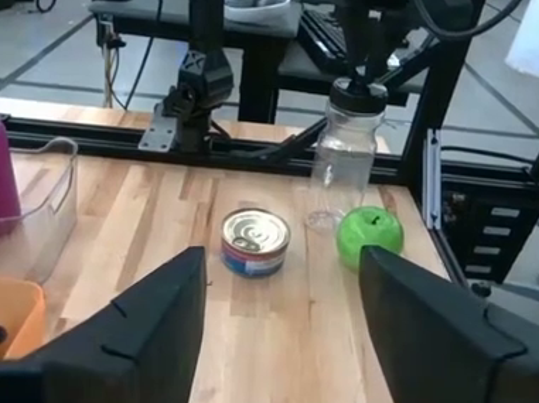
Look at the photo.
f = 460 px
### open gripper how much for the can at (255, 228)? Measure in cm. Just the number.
8

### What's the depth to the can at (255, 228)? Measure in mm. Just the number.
560

